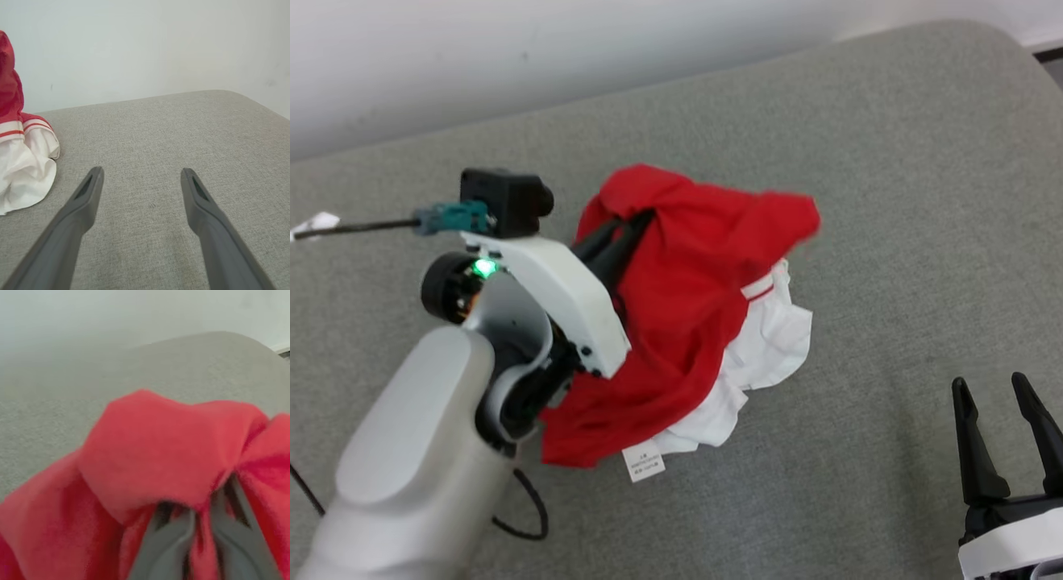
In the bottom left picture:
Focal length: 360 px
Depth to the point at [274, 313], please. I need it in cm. 96.7 centimetres
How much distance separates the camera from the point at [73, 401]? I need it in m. 0.303 metres
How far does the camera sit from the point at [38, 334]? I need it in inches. 20.3 inches
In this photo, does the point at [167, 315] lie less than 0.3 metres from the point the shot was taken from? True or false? False
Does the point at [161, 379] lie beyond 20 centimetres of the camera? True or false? True
